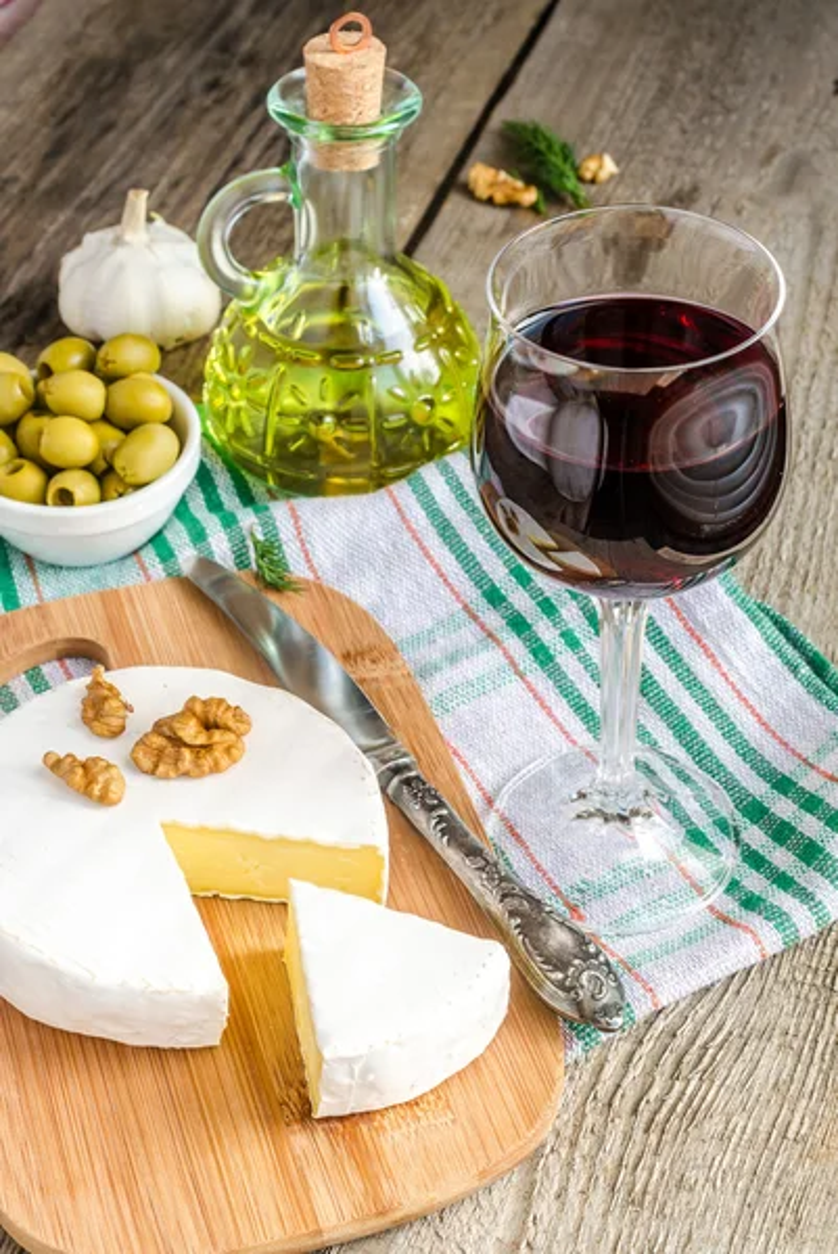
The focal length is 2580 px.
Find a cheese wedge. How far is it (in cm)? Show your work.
Pixel: (385, 1000)
Opposite edges: (287, 945), (483, 1050)
Apparent size = sqrt((483 - 287)**2 + (1050 - 945)**2) = 222 px
Actual size ~ 5.2 cm
Depth = focal length * actual size / apparent size = 2580 * 5.2 / 222 = 60.4 cm
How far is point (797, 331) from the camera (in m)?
0.860
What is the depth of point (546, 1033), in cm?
62.2
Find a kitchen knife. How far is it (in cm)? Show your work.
Pixel: (425, 809)
Opposite edges: (203, 559), (617, 1027)
Apparent size = sqrt((617 - 203)**2 + (1027 - 559)**2) = 625 px
Actual size ~ 15.9 cm
Depth = focal length * actual size / apparent size = 2580 * 15.9 / 625 = 65.6 cm
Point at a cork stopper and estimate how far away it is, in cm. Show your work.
Pixel: (345, 88)
Opposite edges: (345, 13), (345, 168)
Apparent size = 168 - 13 = 155 px
Actual size ~ 4.3 cm
Depth = focal length * actual size / apparent size = 2580 * 4.3 / 155 = 71.6 cm
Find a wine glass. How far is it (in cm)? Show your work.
Pixel: (630, 506)
Opposite edges: (623, 933), (636, 205)
Apparent size = sqrt((636 - 623)**2 + (933 - 205)**2) = 728 px
Actual size ~ 17.1 cm
Depth = focal length * actual size / apparent size = 2580 * 17.1 / 728 = 60.6 cm
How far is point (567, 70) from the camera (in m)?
0.990
